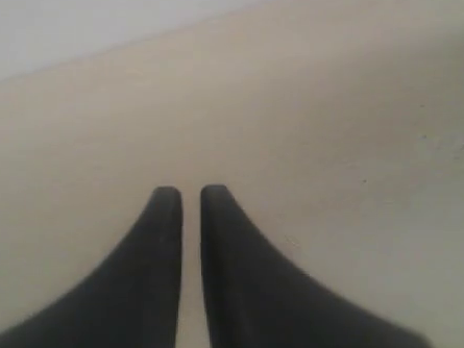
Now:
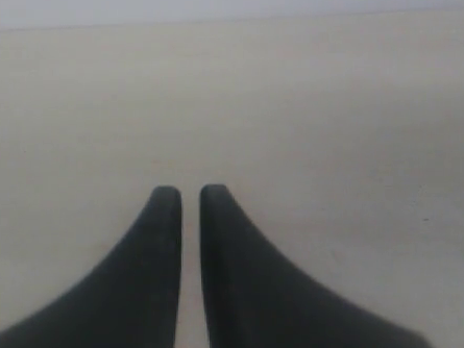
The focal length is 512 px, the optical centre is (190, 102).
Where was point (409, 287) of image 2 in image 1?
[362, 248]
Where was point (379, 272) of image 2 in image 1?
[332, 242]
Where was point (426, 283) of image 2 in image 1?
[377, 241]
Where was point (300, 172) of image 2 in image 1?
[244, 165]
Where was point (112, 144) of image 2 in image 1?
[57, 187]
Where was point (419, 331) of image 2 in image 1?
[379, 289]
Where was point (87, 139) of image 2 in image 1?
[31, 189]
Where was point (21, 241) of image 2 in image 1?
out of view
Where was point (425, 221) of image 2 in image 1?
[366, 181]
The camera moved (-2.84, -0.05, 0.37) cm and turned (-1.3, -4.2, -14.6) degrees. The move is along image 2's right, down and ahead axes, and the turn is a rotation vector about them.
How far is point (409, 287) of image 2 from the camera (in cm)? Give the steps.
Same point in image 1: (362, 248)
Lens distortion: small
With the camera's turn undone = (362, 248) rotated by (1.3, 4.2, 14.6) degrees = (361, 283)
Shift in x = 361 - 409 = -48 px
Pixels from centre = 361 - 190 = 171 px
Depth = (focal length * move right - pixels from centre * move ahead) / shift = (512 * (-2.84) - 171 * 0.37) / (-48) = (-1454.08 - 63.27) / (-48) = -1517.35 / (-48) = 31.6 cm
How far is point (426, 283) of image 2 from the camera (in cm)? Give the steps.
Same point in image 1: (377, 241)
Lens distortion: small
With the camera's turn undone = (377, 241) rotated by (1.3, 4.2, 14.6) degrees = (378, 281)
Shift in x = 378 - 426 = -48 px
Pixels from centre = 378 - 190 = 188 px
Depth = (focal length * move right - pixels from centre * move ahead) / shift = (512 * (-2.84) - 188 * 0.37) / (-48) = (-1454.08 - 69.56) / (-48) = -1523.64 / (-48) = 31.7 cm
